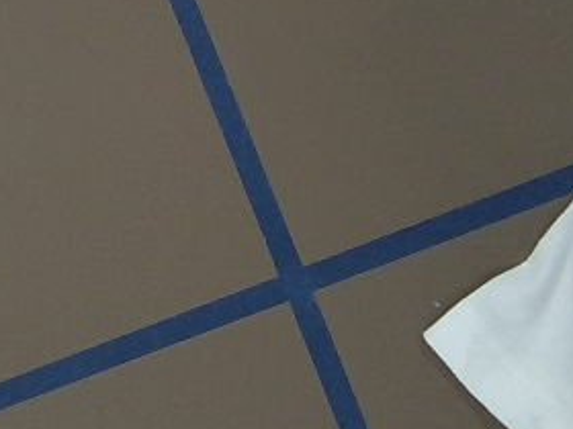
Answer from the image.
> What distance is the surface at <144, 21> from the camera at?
About 37.8 centimeters.
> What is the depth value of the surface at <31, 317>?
About 37.0 centimeters.
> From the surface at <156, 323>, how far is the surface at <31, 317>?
About 4.9 centimeters.
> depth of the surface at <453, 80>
About 37.7 centimeters.
